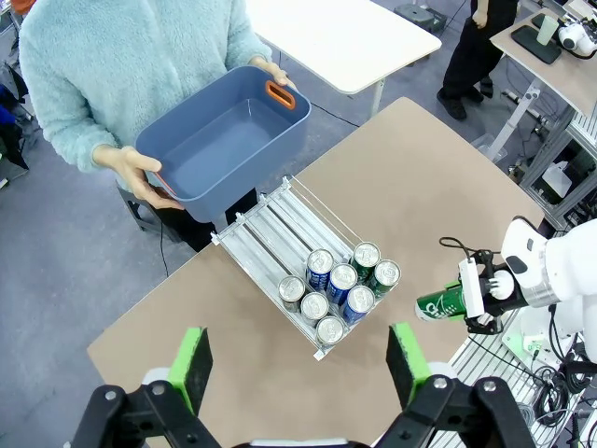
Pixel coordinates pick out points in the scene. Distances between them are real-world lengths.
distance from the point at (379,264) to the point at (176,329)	46.8cm
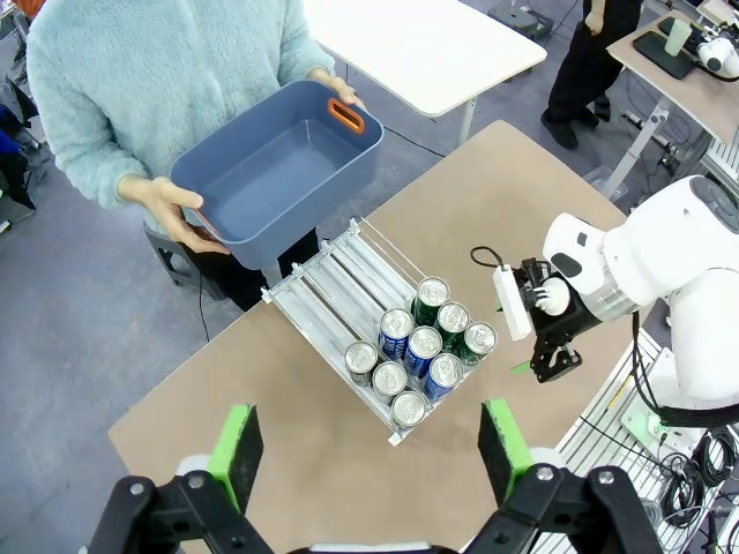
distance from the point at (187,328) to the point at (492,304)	138.0cm
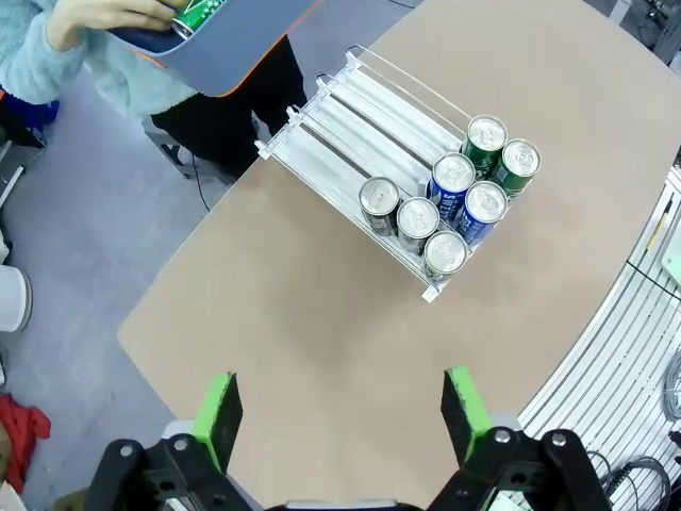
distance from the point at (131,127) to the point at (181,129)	139.9cm
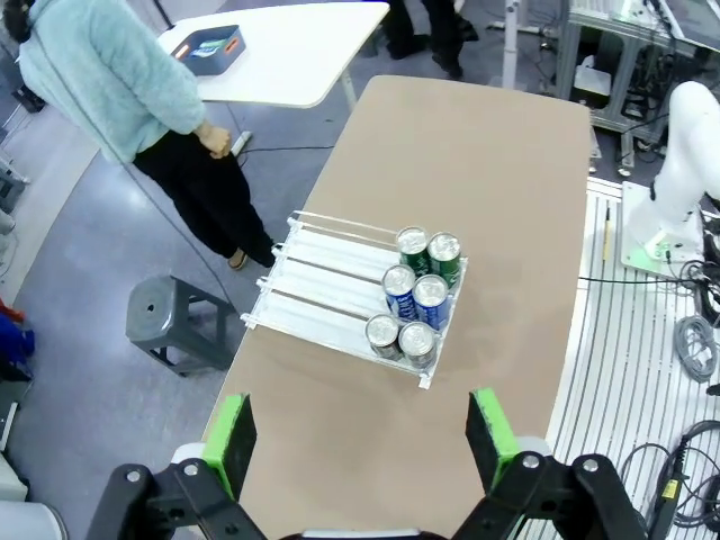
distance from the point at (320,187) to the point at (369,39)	218.0cm
